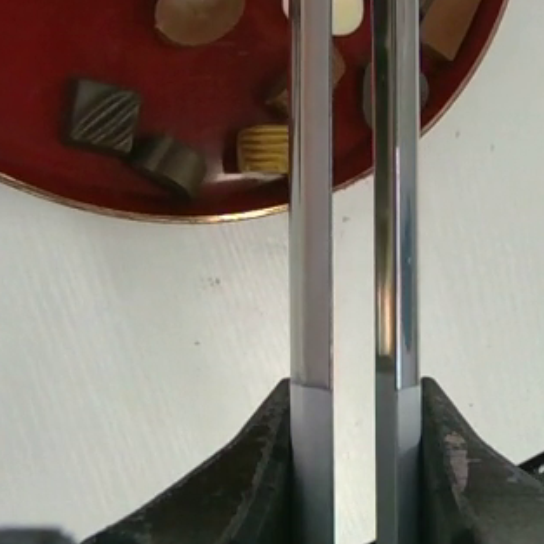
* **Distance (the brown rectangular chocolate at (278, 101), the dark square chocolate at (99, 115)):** 0.071 metres
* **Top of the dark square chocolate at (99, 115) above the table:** 0.019 metres
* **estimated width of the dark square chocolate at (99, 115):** 0.024 metres
